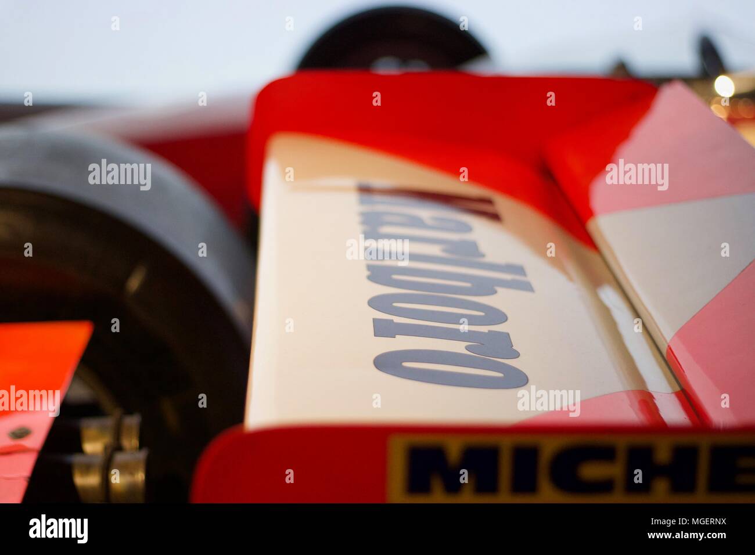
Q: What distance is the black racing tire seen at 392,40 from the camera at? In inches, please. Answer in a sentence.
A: In camera coordinates, the black racing tire seen at 392,40 has a depth of 139.8 in.
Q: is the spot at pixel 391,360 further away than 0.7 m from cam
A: yes
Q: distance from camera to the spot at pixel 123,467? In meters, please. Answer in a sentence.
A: The range from the camera to the spot at pixel 123,467 is 1.911 m.
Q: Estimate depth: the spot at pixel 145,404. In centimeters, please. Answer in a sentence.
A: The spot at pixel 145,404 lies at roughly 223.5 cm from the camera.
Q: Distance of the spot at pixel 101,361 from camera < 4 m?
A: yes
